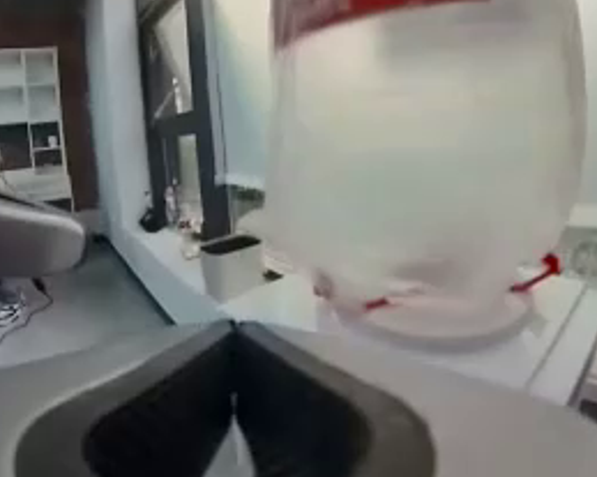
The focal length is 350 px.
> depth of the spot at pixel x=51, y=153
Roughly 256 centimeters
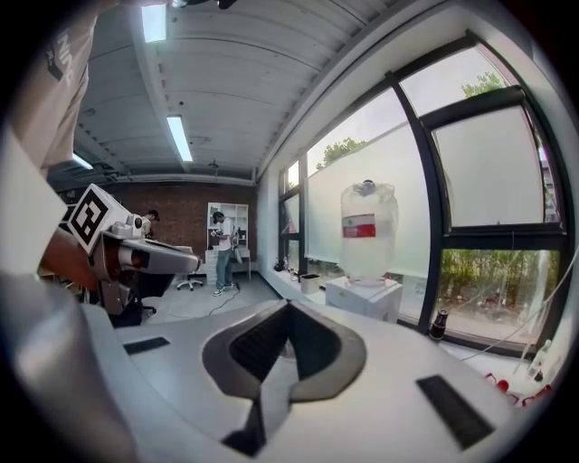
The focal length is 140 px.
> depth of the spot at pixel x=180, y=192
Roughly 299 centimeters
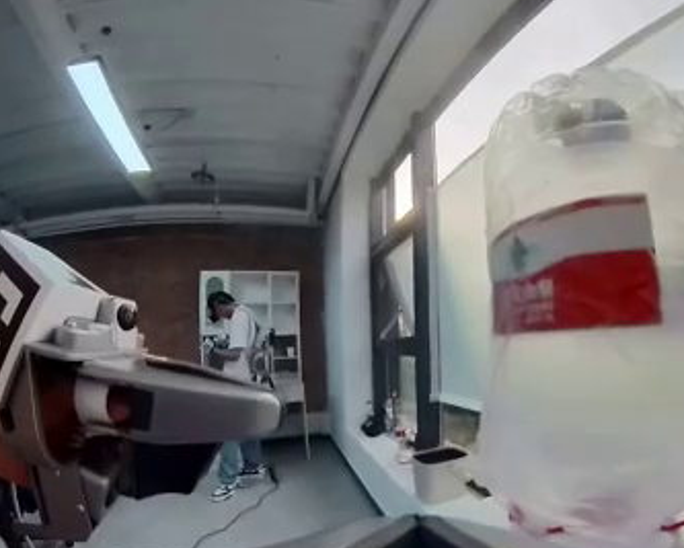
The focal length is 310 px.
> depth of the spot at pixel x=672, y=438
Roughly 12 centimeters
